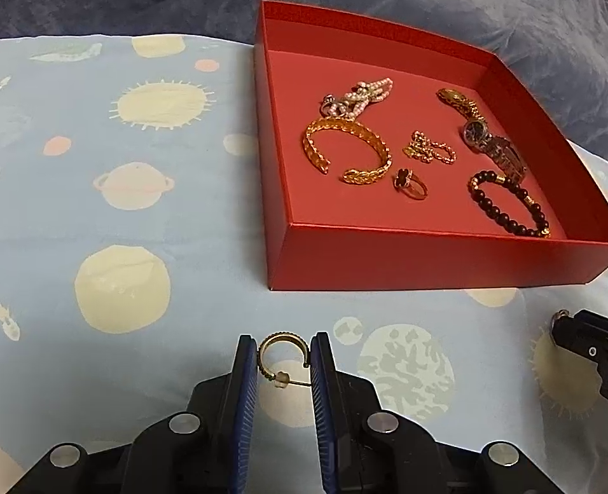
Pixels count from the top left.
distance the surface at 185,296 to the surface at 53,398 = 7.5 cm
depth at the surface at 53,398 = 12.7 cm
the surface at 486,130 depth from viewpoint = 29.7 cm
the surface at 374,73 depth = 33.0 cm
the surface at 19,335 depth from viewpoint = 13.6 cm
